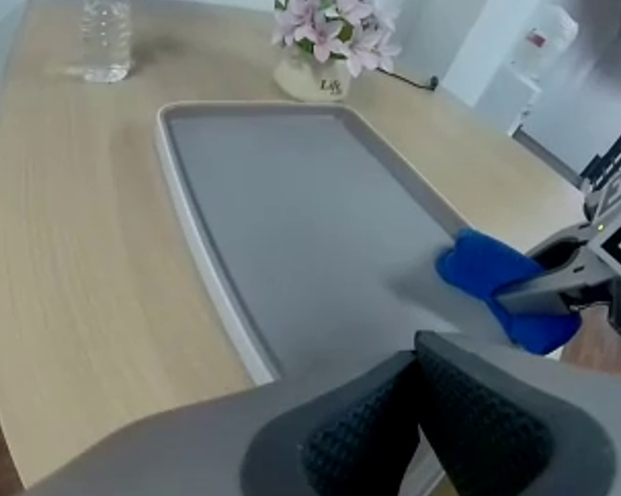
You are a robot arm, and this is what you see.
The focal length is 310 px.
Estimate the distance that separates the surface at [320, 283] and the surface at [347, 312]. Answer in a sentence.
Answer: As the crow flies, the surface at [320, 283] to the surface at [347, 312] is 3.0 cm.
What's the range from the camera to the surface at [347, 312]? Answer in a sentence.
Answer: The distance between the camera and the surface at [347, 312] comes out to 23.7 cm.
Depth reading at the surface at [494, 361]? Answer in a sentence.
Answer: Measured from the camera, the surface at [494, 361] is 7.8 cm away.
The surface at [480, 37] is how far from the camera? Answer in a sentence.
Answer: From the viewpoint of this photo, the surface at [480, 37] is 99.2 cm away.
Does the surface at [544, 296] appear deeper in the image than the surface at [343, 50]?
Answer: nope
How much is the distance from the surface at [343, 50] to the surface at [220, 265]? Answer in a sentence.
Answer: A straight line from the surface at [343, 50] to the surface at [220, 265] would be 31.2 cm long.
What's the length of the vector from the surface at [480, 37] to the surface at [494, 361]? Answer in a sentence.
Answer: Measured in 3D, the distance from the surface at [480, 37] to the surface at [494, 361] is 146.3 cm.
depth from camera for the surface at [320, 283]
Answer in a sentence.
Answer: From the viewpoint of this photo, the surface at [320, 283] is 24.7 cm away.
